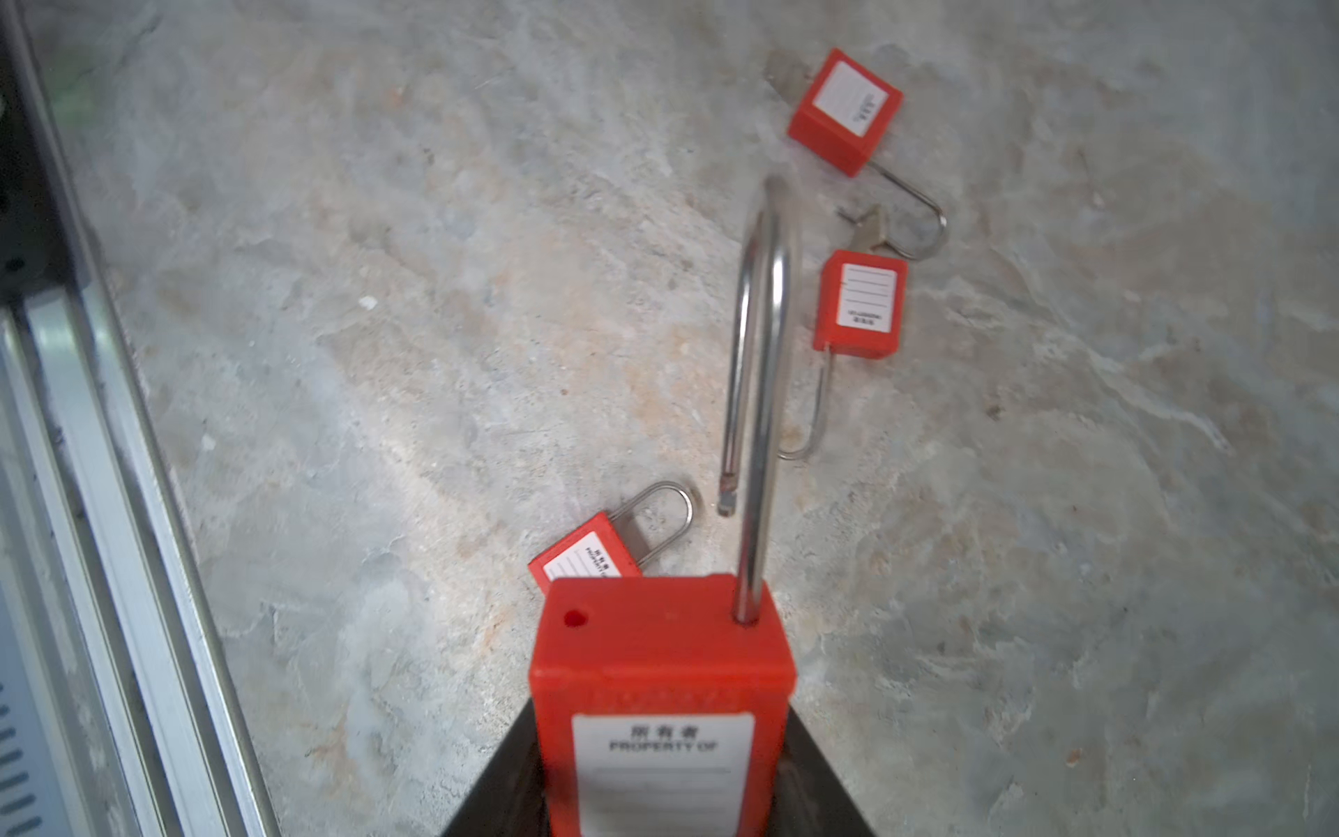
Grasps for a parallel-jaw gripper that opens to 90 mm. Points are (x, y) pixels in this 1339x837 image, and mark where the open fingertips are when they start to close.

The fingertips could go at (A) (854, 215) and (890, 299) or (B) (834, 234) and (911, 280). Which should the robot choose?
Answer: B

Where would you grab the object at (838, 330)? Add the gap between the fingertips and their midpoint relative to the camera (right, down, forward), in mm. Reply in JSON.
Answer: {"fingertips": [[801, 276], [910, 292]], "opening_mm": 61, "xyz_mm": [115, -86, 257]}

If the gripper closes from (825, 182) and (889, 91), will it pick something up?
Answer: Yes

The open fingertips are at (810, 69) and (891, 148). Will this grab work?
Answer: Yes

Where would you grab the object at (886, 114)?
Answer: [[787, 91], [889, 158]]

